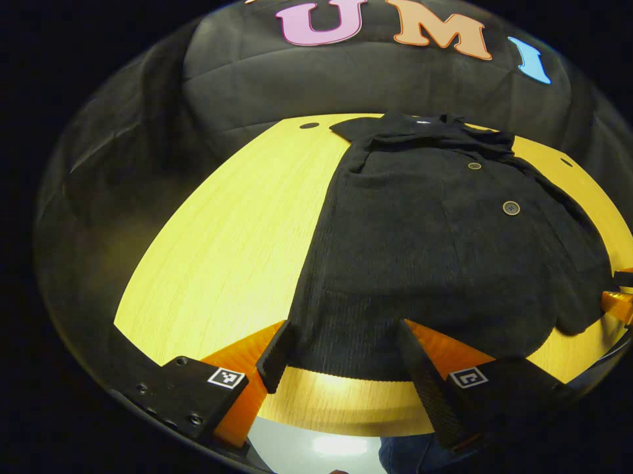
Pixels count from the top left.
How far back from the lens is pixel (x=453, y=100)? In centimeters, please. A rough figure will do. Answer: Somewhere near 42 cm.
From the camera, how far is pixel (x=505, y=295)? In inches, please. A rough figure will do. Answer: Roughly 4 in from the viewpoint.
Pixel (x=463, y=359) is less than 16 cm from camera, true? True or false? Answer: true
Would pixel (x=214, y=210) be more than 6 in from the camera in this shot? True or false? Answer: true
